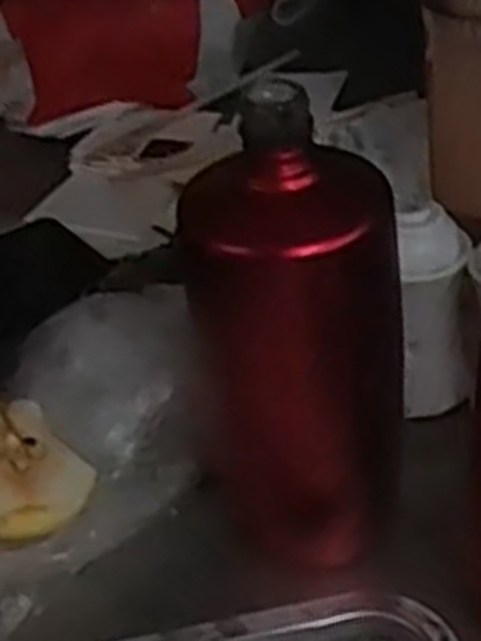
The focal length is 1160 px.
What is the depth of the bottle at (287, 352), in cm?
46.1
